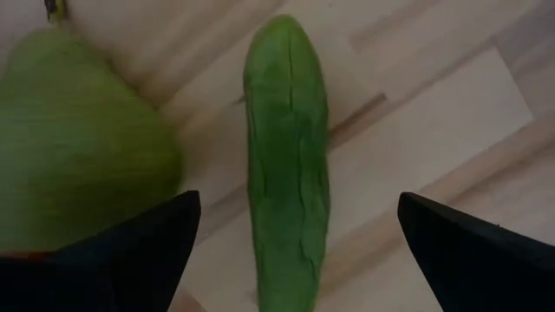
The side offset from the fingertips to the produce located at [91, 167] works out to three inches to the left.
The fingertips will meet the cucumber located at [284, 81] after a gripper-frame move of zero inches to the left, two inches up and zero inches forward.
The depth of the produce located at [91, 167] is four inches.
